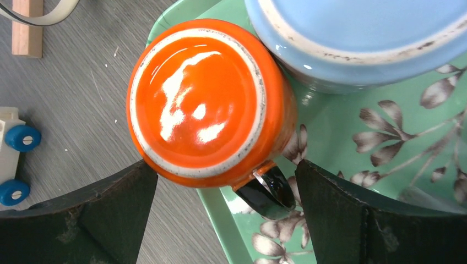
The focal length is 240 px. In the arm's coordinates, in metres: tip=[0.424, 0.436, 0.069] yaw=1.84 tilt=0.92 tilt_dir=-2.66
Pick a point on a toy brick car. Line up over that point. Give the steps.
Toy brick car: pixel (20, 137)
Going straight down, the gripper lands at: (225, 163)
Gap right in the picture ≈ -0.232 m
Gap up in the picture ≈ 0.017 m
Picture right, in the arm's axes = (cos(yaw), sin(yaw)) = (cos(1.84), sin(1.84)) = (-0.266, 0.964)
Picture up, in the arm's axes = (-sin(yaw), cos(yaw)) = (-0.964, -0.266)
Move = gap right × picture right + gap up × picture up = -0.232 × (-0.266, 0.964) + 0.017 × (-0.964, -0.266) = (0.045, -0.228) m
Goal = tip + move = (0.424, 0.436) + (0.045, -0.228) = (0.469, 0.208) m
Length of the move = √(0.045² + (-0.228)²) = 0.232 m
Lined up before the move (within 0.02 m)? 0.232 ≥ 0.02, so no
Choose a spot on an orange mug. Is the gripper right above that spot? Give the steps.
Orange mug: pixel (211, 104)
Going straight down, the gripper lands at: (225, 163)
Gap right in the picture ≈ 0.006 m (measured in the arm's xy plane; from this camera angle, the point appears left of the landing spot)
Gap up in the picture ≈ 0.030 m
Picture right, in the arm's axes = (cos(yaw), sin(yaw)) = (cos(1.84), sin(1.84)) = (-0.266, 0.964)
Picture up, in the arm's axes = (-sin(yaw), cos(yaw)) = (-0.964, -0.266)
Move = gap right × picture right + gap up × picture up = 0.006 × (-0.266, 0.964) + 0.030 × (-0.964, -0.266) = (-0.031, -0.002) m
Goal = tip + move = (0.424, 0.436) + (-0.031, -0.002) = (0.393, 0.434) m
Length of the move = √((-0.031)² + (-0.002)²) = 0.031 m
Lined up (within 0.02 m)? 0.031 ≥ 0.02, so no
